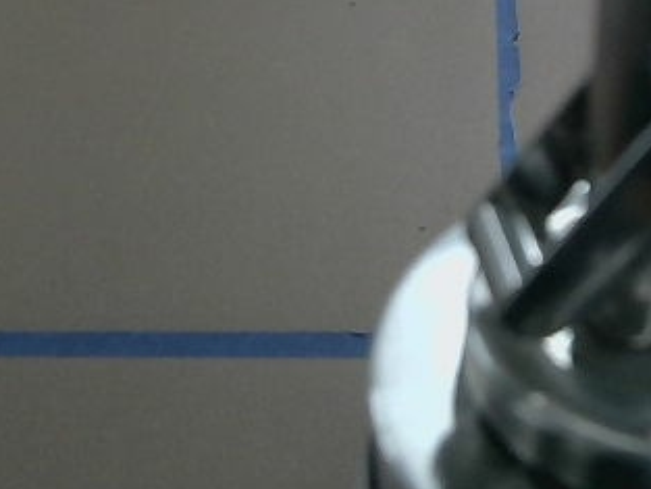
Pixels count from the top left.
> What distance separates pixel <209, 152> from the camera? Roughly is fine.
38 cm.
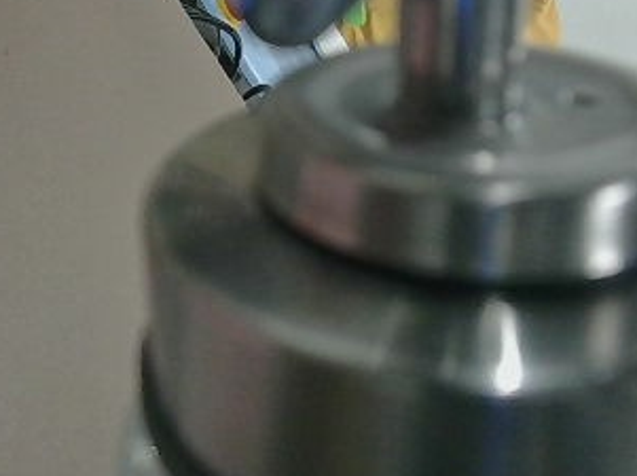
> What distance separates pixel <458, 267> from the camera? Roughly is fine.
18 cm.
